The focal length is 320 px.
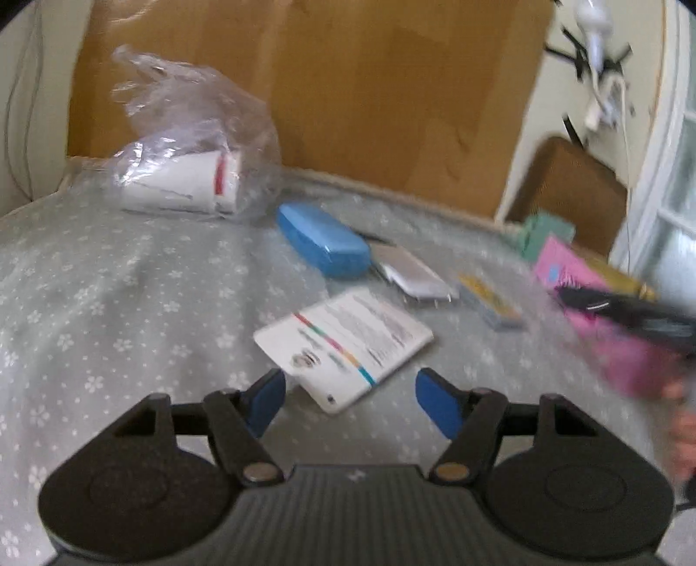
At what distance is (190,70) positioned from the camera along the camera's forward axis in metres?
0.309

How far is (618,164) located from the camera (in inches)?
20.29

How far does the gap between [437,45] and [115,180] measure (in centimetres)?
47.0

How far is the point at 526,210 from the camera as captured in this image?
52.1 centimetres

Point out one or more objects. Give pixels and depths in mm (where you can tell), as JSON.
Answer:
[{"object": "crumpled clear bag", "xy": [192, 143]}, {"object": "white packet", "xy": [344, 348], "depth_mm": 192}, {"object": "blue case", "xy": [324, 246], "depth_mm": 269}, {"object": "flowered bed cover", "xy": [109, 304], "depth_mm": 173}]

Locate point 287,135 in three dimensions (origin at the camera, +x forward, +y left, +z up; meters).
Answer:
(0.415, 0.099, 0.230)

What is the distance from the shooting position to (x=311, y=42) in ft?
1.105

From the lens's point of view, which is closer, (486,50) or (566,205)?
(486,50)

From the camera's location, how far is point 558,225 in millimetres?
497

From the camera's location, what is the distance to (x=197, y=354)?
0.167 meters

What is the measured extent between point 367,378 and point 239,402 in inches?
3.80

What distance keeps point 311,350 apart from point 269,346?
0.080ft

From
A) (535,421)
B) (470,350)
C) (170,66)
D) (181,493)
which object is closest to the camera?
(181,493)

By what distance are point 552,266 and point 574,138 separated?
0.295 metres

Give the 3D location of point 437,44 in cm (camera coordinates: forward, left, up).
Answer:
(35.5, -11.8, 36.8)

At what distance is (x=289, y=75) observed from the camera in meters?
0.363

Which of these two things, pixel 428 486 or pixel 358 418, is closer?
pixel 428 486

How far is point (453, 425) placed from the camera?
101 mm
